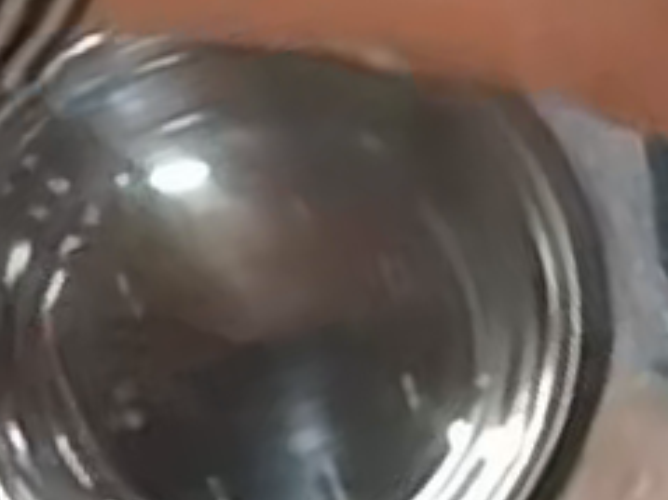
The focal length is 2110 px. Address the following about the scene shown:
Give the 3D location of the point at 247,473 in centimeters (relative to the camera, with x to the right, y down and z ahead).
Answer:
(-2.4, 6.3, 59.4)

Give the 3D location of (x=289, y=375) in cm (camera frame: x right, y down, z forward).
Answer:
(-1.2, 3.5, 59.6)

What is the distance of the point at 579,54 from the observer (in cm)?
49.5

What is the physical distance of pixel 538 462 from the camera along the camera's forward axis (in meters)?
0.54

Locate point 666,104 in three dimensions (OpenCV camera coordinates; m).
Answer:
(0.080, -0.035, 0.504)

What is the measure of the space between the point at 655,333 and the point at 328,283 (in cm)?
9.6

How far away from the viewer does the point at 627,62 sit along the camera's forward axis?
496 mm

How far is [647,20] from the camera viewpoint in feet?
1.60

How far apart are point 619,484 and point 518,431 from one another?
0.104ft

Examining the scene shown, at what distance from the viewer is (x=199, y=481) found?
23.39 inches

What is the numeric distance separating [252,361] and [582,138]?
11.7 centimetres

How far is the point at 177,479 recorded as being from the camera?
59.4 cm

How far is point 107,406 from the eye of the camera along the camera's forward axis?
59.5 cm

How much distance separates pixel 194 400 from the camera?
1.962ft

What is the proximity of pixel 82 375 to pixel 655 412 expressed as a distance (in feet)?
0.53

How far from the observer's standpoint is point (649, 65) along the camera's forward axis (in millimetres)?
495

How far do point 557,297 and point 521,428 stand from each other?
1.40 inches
